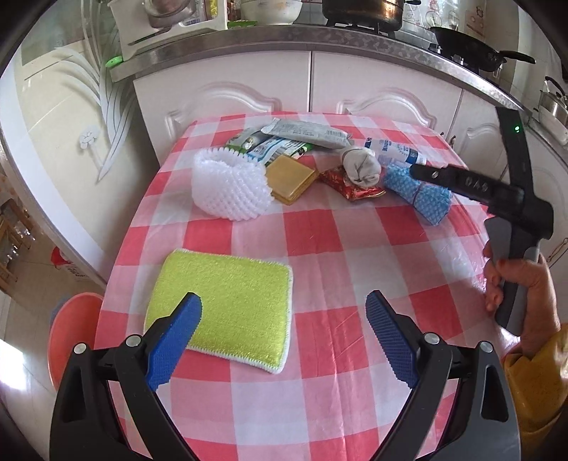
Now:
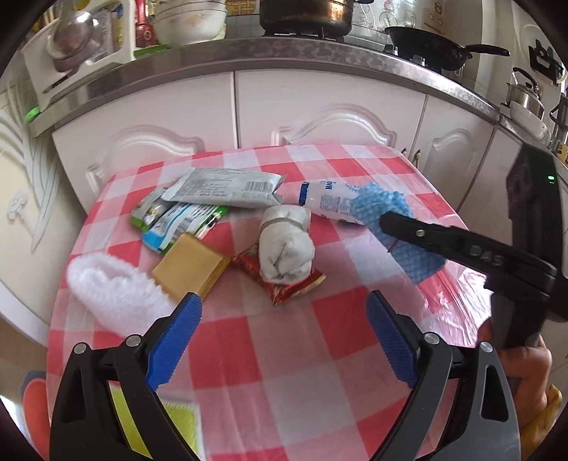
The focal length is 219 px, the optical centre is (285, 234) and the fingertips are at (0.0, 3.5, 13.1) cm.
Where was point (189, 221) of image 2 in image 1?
[284, 148]
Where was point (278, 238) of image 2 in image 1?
[361, 153]
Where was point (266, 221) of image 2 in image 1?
[347, 150]
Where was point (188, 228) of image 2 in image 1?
[284, 152]
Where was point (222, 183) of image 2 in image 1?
[308, 128]
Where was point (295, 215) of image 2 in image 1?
[367, 150]
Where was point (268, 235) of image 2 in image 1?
[352, 154]
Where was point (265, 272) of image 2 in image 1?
[349, 176]
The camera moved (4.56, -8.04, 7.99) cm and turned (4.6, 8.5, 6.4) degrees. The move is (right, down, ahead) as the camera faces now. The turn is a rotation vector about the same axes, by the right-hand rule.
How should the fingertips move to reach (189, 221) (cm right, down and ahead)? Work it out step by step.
Same point in image 1: (284, 148)
Lens distortion: too large to triangulate
Estimated depth ≈ 21.9 cm
Right of the camera ≈ -10.3 cm
Down from the camera ≈ -1.4 cm
From the fingertips = (right, down, depth) − fingertips = (-10.3, -1.4, 21.9) − (0.0, 3.5, 13.1) = (-10.3, -4.9, 8.8) cm
Would the fingertips close on that exact spot? no
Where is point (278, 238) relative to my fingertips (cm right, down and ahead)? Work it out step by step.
Same point in image 1: (361, 153)
Lens distortion: too large to triangulate
Estimated depth ≈ 16.1 cm
Right of the camera = (x − centre x) × depth / focal length = (278 − 285) × 16.1 / 219 = -0.5 cm
Down from the camera = (y − centre y) × depth / focal length = (238 − 234) × 16.1 / 219 = 0.3 cm
From the fingertips = (right, down, depth) − fingertips = (-0.5, 0.3, 16.1) − (0.0, 3.5, 13.1) = (-0.5, -3.2, 3.0) cm
Would the fingertips close on that exact spot? no
